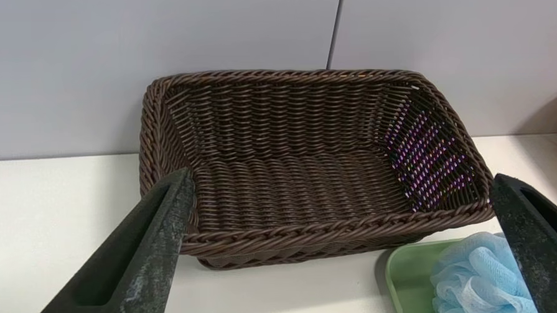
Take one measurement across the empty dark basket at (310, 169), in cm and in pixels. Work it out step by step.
Actual span: about 29.6 cm
Edge pixels: (140, 177), (476, 150)
Span in pixels = sqrt((476 - 140)^2 + (177 - 150)^2) = 337 px
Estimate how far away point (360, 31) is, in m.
0.392
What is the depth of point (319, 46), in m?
0.397
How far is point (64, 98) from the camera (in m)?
0.382
